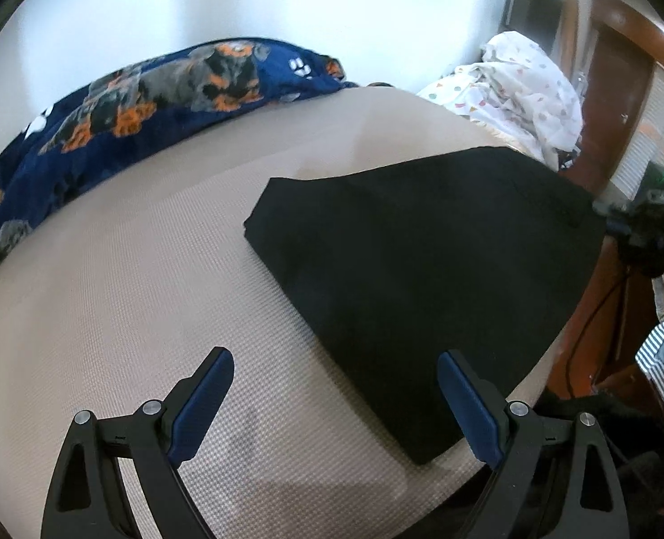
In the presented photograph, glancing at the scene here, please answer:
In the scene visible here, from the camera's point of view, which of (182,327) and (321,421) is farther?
(182,327)

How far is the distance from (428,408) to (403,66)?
0.96 m

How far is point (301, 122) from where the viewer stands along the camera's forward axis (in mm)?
422

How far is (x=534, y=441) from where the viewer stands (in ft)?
0.16

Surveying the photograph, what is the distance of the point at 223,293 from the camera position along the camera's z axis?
21.0 centimetres

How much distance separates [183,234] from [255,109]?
350mm

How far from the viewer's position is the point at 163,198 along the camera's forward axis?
0.28 metres

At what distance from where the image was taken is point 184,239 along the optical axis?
0.24 metres

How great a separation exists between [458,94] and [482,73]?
7.06 inches

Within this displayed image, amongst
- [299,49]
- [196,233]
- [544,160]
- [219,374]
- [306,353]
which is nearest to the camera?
[219,374]

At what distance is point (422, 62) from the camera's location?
72.7cm

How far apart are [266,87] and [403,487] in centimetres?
58.3

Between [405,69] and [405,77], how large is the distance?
0.03 metres

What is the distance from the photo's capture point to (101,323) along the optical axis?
180 mm

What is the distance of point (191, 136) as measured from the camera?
39.1cm

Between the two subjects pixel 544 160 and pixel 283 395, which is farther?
pixel 544 160

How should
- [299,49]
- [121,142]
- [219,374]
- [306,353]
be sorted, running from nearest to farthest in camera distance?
1. [219,374]
2. [306,353]
3. [121,142]
4. [299,49]

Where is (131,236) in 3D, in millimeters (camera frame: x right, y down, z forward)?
(-223, -38, 246)

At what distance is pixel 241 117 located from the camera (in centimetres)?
43.8

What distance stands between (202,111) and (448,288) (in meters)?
0.45

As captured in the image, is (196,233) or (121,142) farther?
(121,142)

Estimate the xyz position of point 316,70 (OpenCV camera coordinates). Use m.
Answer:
(-0.037, -0.469, 0.527)

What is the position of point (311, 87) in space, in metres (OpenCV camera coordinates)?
(-0.044, -0.383, 0.485)
